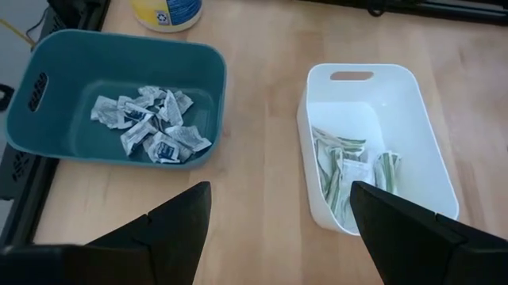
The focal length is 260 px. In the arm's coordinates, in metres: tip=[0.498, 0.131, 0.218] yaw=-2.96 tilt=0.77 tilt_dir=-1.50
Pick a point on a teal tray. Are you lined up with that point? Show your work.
Teal tray: pixel (48, 87)
Where the gripper would land, going straight down: (247, 233)
Error right in the picture ~ -0.224 m
Error up in the picture ~ 0.144 m
Picture right, in the arm's axes = (cos(yaw), sin(yaw)) = (cos(-2.96), sin(-2.96)) = (-0.984, -0.181)
Picture up, in the arm's axes = (-sin(yaw), cos(yaw)) = (0.181, -0.984)
Move = error right * picture right + error up * picture up = -0.224 * (-0.984, -0.181) + 0.144 * (0.181, -0.984) = (0.246, -0.101) m
Goal = tip + move = (0.498, 0.131) + (0.246, -0.101) = (0.744, 0.030) m
Distance to move = sqrt(0.246**2 + (-0.101)**2) = 0.266 m
Lined up (within 0.02 m)? 0.266 >= 0.02, so no
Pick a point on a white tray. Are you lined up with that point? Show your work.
White tray: pixel (429, 158)
Where the gripper would land, going straight down: (247, 233)
Error right in the picture ~ 0.199 m
Error up in the picture ~ 0.073 m
Picture right, in the arm's axes = (cos(yaw), sin(yaw)) = (cos(-2.96), sin(-2.96)) = (-0.984, -0.181)
Picture up, in the arm's axes = (-sin(yaw), cos(yaw)) = (0.181, -0.984)
Move = error right * picture right + error up * picture up = 0.199 * (-0.984, -0.181) + 0.073 * (0.181, -0.984) = (-0.183, -0.108) m
Goal = tip + move = (0.498, 0.131) + (-0.183, -0.108) = (0.315, 0.023) m
Distance to move = sqrt((-0.183)**2 + (-0.108)**2) = 0.212 m
Lined up (within 0.02 m)? 0.212 >= 0.02, so no
